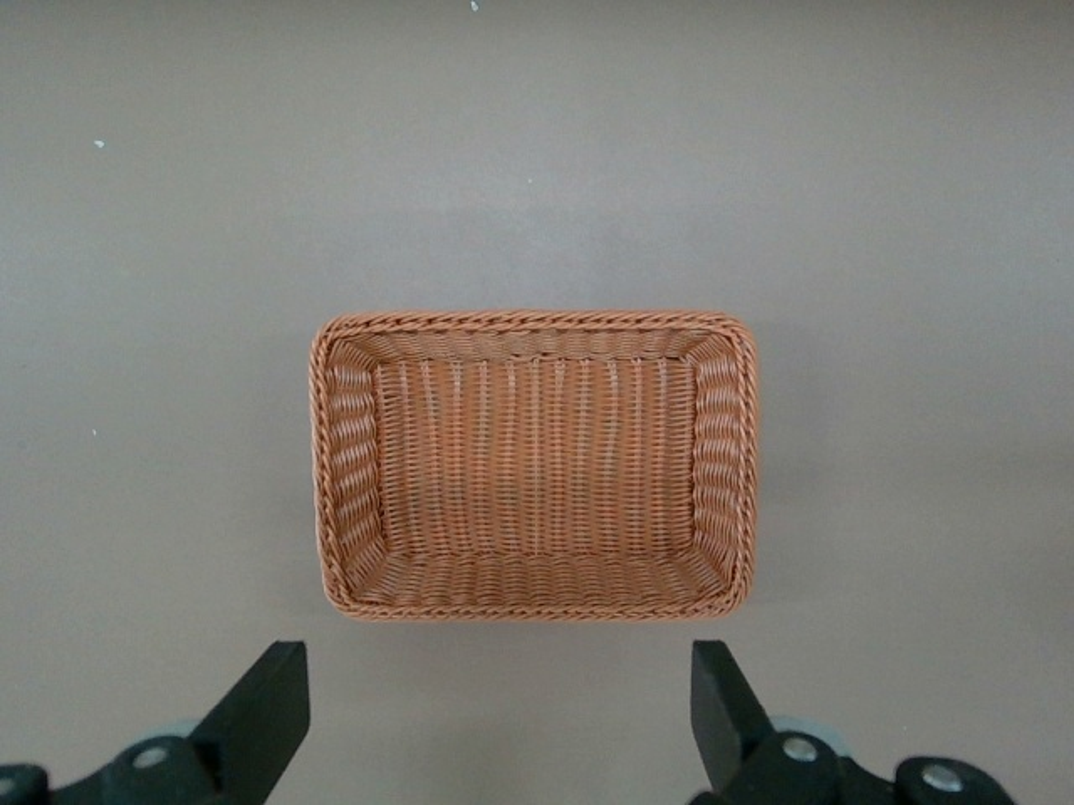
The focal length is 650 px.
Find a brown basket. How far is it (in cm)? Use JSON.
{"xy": [542, 465], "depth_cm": 56.1}
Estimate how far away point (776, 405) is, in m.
0.56
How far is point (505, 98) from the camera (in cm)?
53.5
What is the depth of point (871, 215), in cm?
54.4
